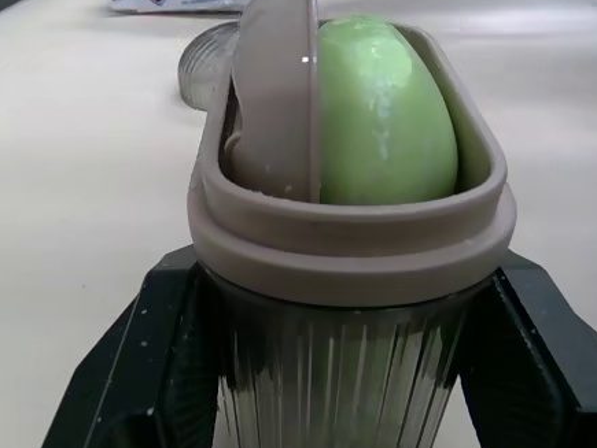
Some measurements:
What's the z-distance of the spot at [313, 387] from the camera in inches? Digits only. 2.9
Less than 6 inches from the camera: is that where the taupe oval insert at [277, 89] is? yep
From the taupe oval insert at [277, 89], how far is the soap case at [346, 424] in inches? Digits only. 2.0
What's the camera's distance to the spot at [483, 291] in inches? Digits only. 3.0
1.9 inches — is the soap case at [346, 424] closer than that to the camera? nope
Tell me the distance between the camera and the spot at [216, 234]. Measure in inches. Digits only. 2.6
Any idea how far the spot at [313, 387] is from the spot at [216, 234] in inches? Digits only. 1.0
